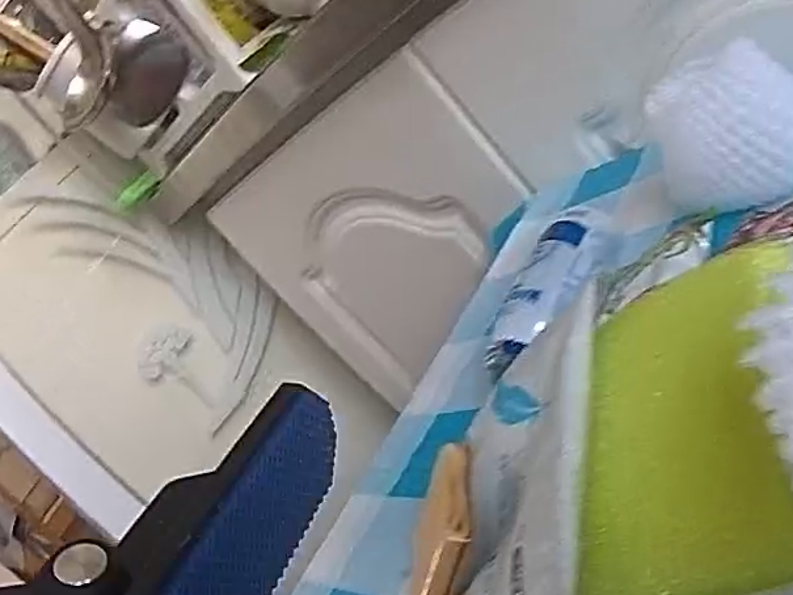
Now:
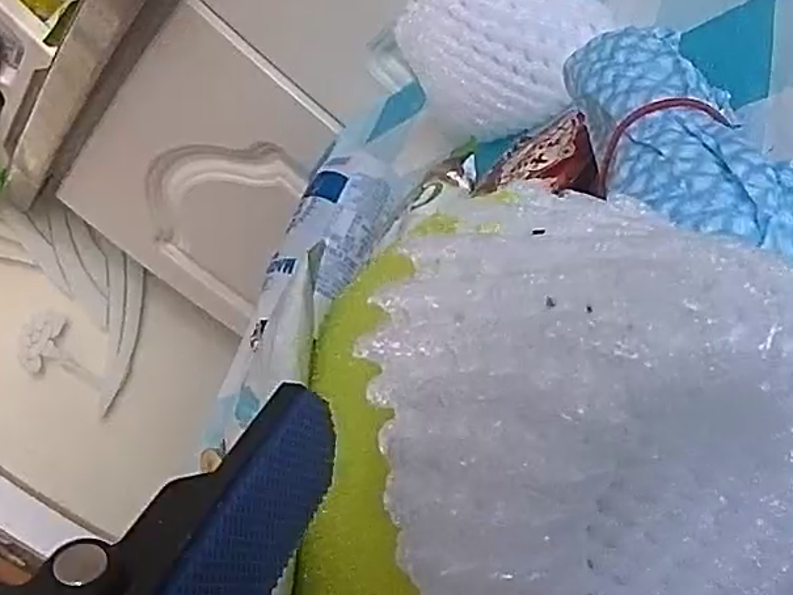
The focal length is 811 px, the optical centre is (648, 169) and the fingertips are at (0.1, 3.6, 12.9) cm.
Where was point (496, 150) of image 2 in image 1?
[732, 219]
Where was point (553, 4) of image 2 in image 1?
out of view
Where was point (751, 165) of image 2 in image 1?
out of view
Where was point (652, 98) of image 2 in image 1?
out of view
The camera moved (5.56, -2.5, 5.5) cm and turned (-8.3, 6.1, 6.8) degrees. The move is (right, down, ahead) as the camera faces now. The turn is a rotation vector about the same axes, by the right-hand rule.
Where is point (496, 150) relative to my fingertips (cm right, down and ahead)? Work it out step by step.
Match in image 1: (732, 219)
Lens distortion: small
Without the rotation = (732, 219) rotated by (8.3, -6.1, -6.8) degrees = (644, 96)
Disparity in x = 644 - 496 = 148 px
Pixels from centre = 644 - 648 = -4 px
Depth = (focal length × move right - pixels from centre × move ahead) / disparity = (811 × 5.56 - (-4) × 5.5) / 148 = (4509.16 - (-22)) / 148 = 4531.16 / 148 = 30.6 cm
Right of the camera = (x - centre x) × depth / focal length = (496 - 648) × 30.6 / 811 = -5.7 cm
Down from the camera = (y - centre y) × depth / focal length = (150 - 169) × 30.6 / 811 = -0.7 cm
Offset = (right, down, depth) - fingertips = (-5.7, -0.7, 30.6) - (0.1, 3.6, 12.9) = (-5.8, -4.3, 17.7) cm
Would the fingertips close on that exact spot? no
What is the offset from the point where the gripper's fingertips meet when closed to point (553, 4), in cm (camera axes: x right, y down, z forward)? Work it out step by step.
Match in image 1: out of view, so can't triangulate
Estimated depth ≈ 29.2 cm
Right of the camera ≈ -3.5 cm
Down from the camera ≈ -6.1 cm
Offset = (right, down, depth) - fingertips = (-3.5, -6.1, 29.2) - (0.1, 3.6, 12.9) = (-3.6, -9.7, 16.3) cm
Would the fingertips close on that exact spot? no
